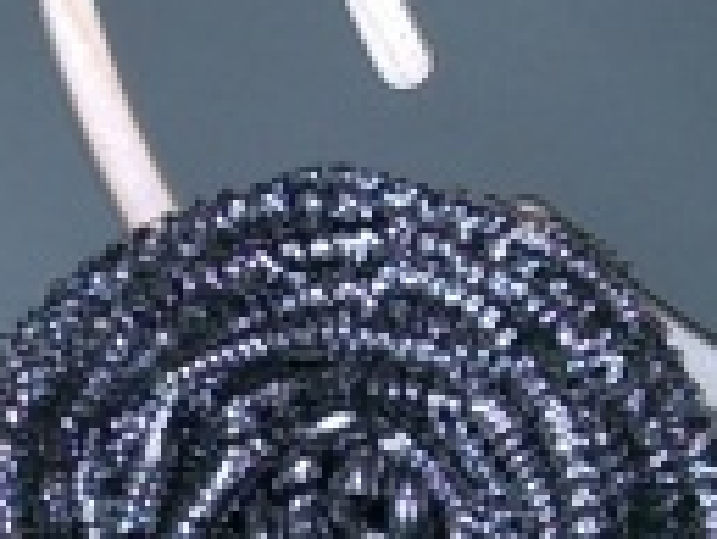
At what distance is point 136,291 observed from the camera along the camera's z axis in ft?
0.241

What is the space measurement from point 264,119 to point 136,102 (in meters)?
0.018

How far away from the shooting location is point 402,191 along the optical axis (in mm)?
75

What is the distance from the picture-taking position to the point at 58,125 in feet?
0.552

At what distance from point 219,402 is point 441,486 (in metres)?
0.014

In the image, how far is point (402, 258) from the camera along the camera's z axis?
0.073 metres

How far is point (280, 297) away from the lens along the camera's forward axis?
7.2 cm

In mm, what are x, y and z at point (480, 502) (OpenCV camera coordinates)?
(7, 13, 69)

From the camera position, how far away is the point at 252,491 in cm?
6.8

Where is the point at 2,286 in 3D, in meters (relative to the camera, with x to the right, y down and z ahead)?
(-0.049, 0.002, 0.165)

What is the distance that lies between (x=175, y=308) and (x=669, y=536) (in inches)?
1.26

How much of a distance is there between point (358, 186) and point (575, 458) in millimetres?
21

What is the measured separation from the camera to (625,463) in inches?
2.81

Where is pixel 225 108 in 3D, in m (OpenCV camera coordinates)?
(-0.019, -0.022, 0.170)

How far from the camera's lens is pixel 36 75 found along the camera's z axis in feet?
0.555

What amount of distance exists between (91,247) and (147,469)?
101 mm

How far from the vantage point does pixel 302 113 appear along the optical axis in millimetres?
170

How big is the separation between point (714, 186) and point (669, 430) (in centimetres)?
10.3
